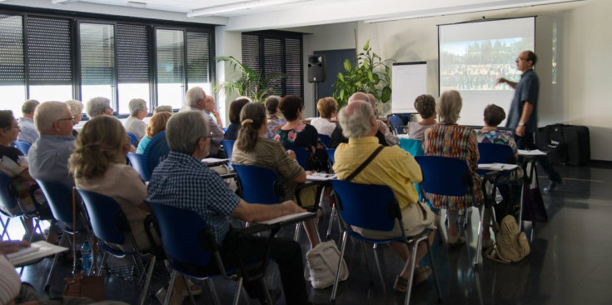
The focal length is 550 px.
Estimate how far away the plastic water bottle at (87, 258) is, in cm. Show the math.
Endpoints: (86, 241), (87, 272)
Actual size ≈ 22.1 cm
Size in the image = √((87 − 86)² + (272 − 241)²) = 31 px
Depth = focal length × actual size / size in the image = 550 × 22.1 / 31 = 392.1 cm
